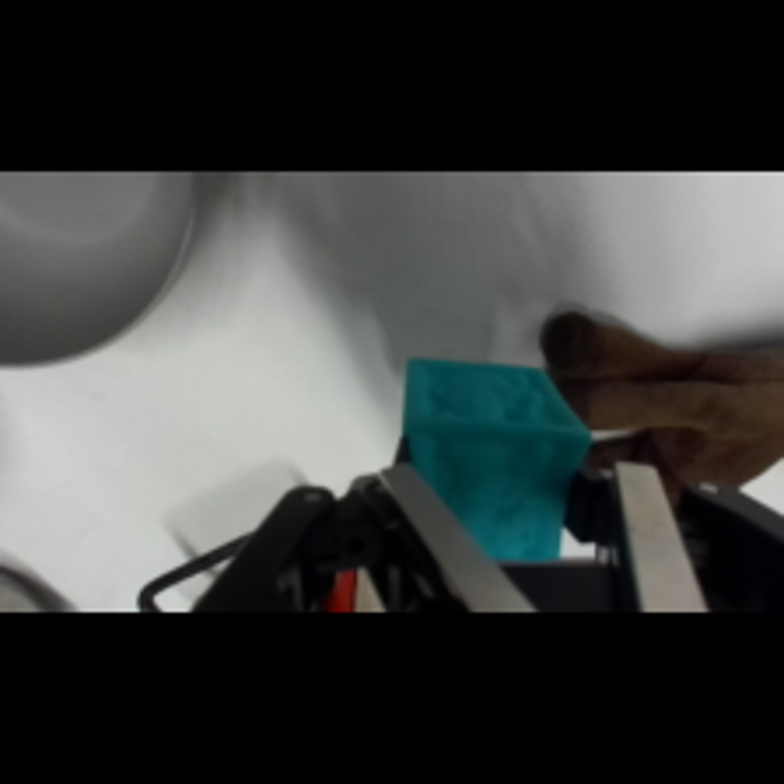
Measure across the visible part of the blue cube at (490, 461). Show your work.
Actual size: about 5.3 cm
Edge pixels: (404, 456), (578, 468)
Size in pixels = sqrt((578 - 404)^2 + (468 - 456)^2) = 174 px
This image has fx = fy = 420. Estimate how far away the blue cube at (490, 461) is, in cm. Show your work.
Distance = focal length * actual size / size in pixels = 420 * 5.3 / 174 = 12.8 cm
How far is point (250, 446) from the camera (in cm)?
25.4
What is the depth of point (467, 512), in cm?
13.4
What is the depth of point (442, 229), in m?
0.205
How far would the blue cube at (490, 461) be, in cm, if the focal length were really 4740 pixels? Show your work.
Distance = focal length * actual size / size in pixels = 4740 * 5.3 / 174 = 144.4 cm
